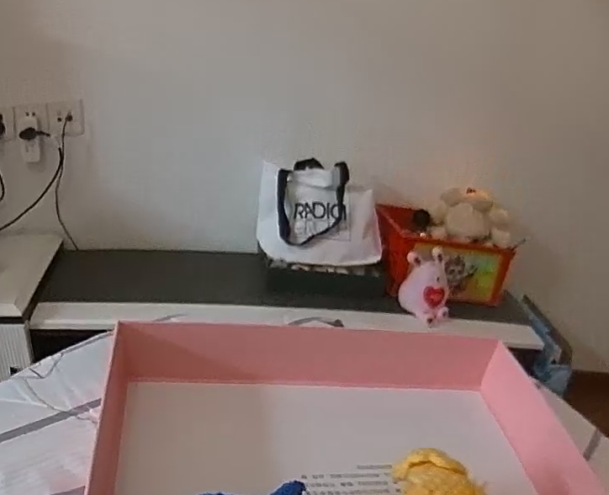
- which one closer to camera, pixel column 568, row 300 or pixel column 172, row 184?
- Pixel column 172, row 184.
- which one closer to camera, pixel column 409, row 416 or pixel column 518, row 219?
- Pixel column 409, row 416.
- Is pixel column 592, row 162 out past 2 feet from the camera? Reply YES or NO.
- YES.
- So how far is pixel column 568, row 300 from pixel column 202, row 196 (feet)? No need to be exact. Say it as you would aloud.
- Four feet.
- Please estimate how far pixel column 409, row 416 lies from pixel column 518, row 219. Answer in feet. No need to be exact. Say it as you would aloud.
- Five feet.
